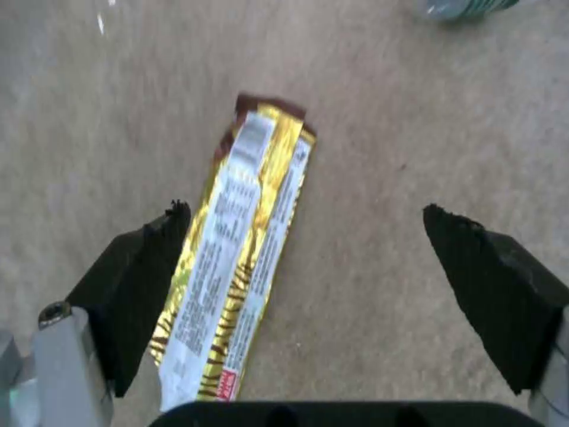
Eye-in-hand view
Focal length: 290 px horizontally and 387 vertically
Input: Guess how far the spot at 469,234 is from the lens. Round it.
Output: Somewhere near 10 centimetres.
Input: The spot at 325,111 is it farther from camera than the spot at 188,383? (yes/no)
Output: yes
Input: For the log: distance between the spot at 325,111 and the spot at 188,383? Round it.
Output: Around 20 centimetres.
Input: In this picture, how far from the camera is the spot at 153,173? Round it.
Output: The camera is 24 centimetres from the spot at 153,173.
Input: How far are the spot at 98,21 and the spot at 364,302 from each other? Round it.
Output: roughly 30 centimetres
